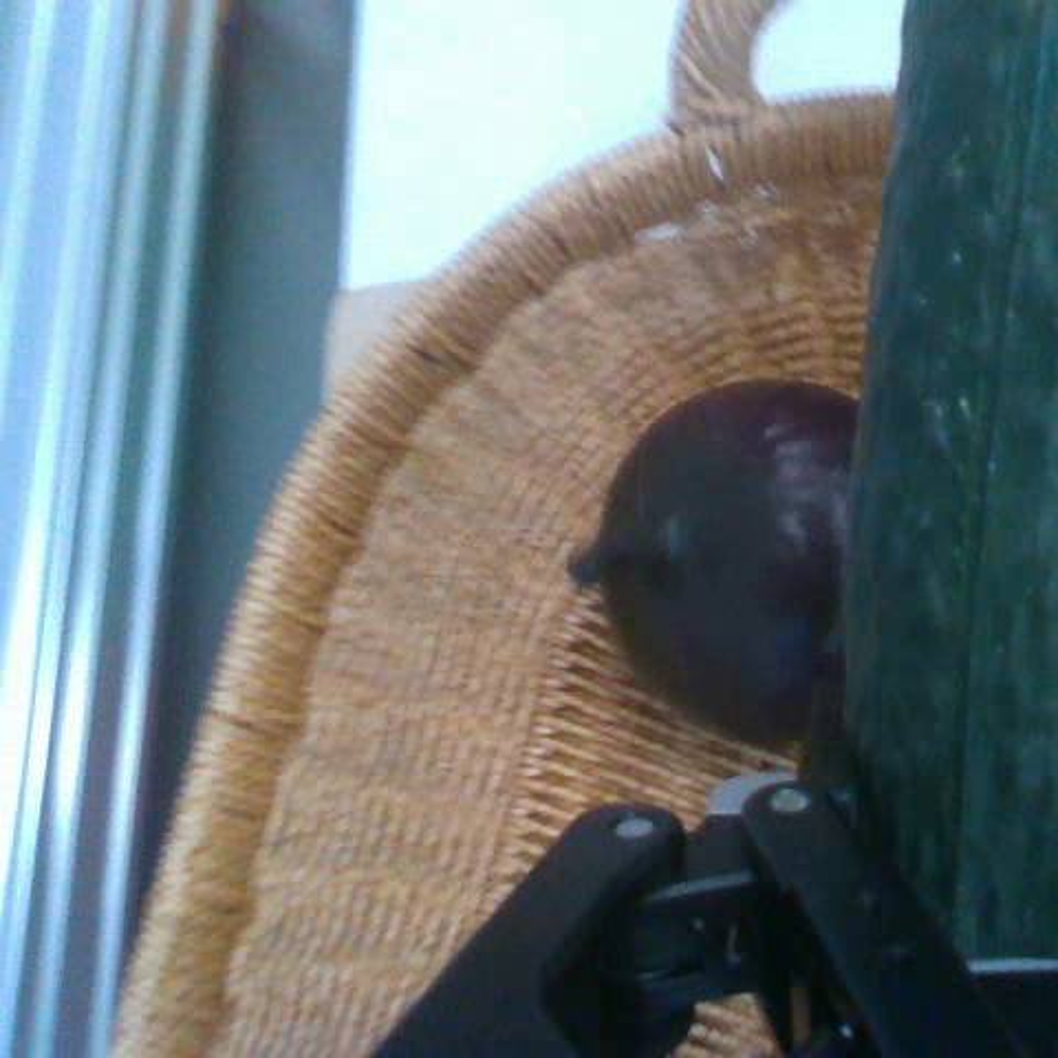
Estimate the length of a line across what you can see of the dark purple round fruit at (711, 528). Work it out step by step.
Actual size ≈ 6.8 cm
Endpoints: (698, 717), (721, 389)
Apparent size = √((721 − 698)² + (717 − 389)²) = 329 px
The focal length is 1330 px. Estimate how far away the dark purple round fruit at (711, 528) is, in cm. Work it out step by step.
Depth = focal length × actual size / apparent size = 1330 × 6.8 / 329 = 27.5 cm
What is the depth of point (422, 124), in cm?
40.3
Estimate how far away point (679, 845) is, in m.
0.136
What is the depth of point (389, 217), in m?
0.400
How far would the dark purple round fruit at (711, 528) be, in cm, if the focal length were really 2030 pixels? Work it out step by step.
Depth = focal length × actual size / apparent size = 2030 × 6.8 / 329 = 42.0 cm
